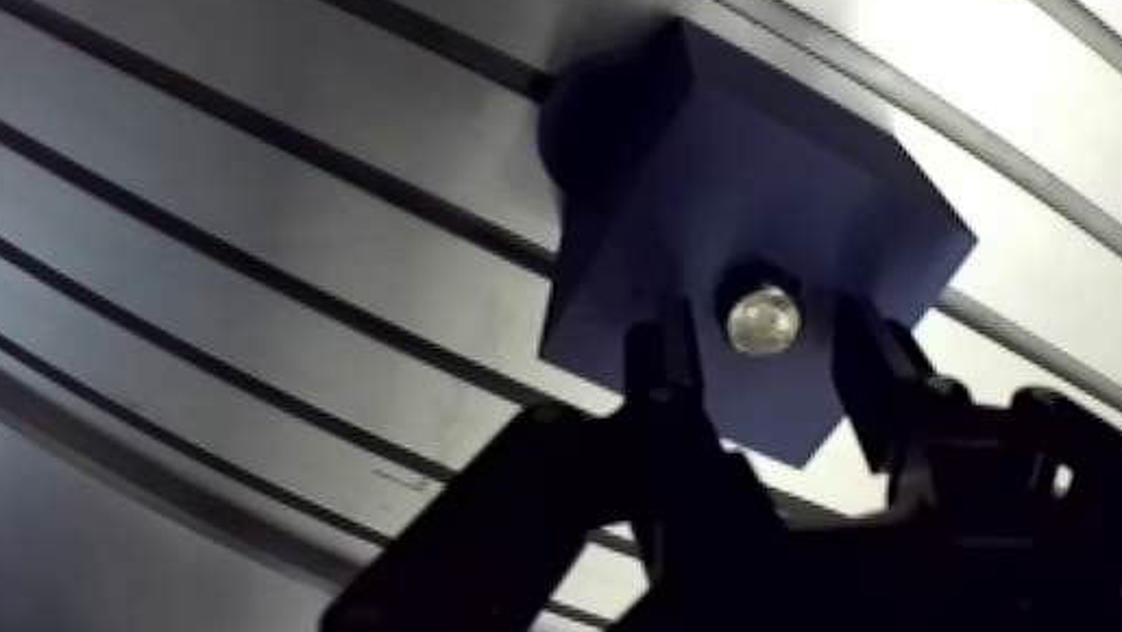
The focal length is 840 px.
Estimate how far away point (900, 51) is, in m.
0.226
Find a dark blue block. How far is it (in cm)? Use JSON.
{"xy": [722, 173], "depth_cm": 16.9}
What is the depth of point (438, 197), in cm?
25.1
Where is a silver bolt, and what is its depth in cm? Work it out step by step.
Position in the image: (763, 321)
Opposite edges: (736, 350), (790, 296)
Span in the image = sqrt((790 - 736)^2 + (350 - 296)^2) = 76 px
True span: about 1.7 cm
Distance = focal length * true span / span in the image = 840 * 1.7 / 76 = 18.8 cm
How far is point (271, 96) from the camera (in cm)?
23.7
